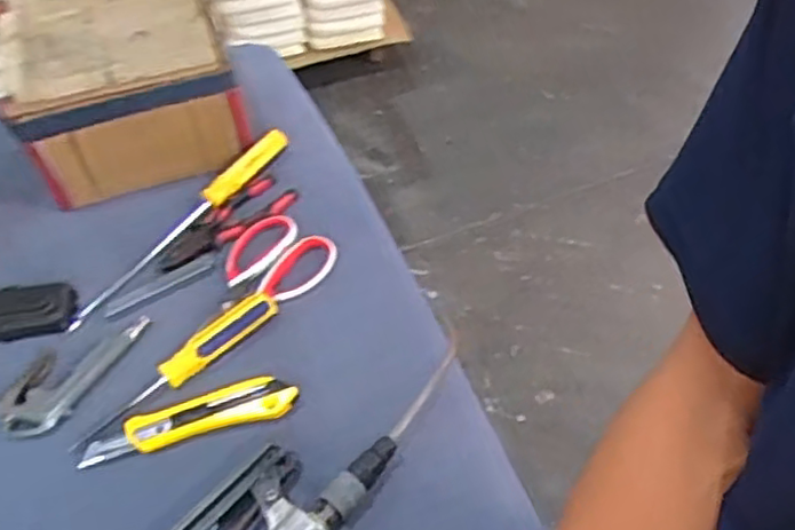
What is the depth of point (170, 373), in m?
0.636
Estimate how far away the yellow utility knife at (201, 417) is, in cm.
62.8
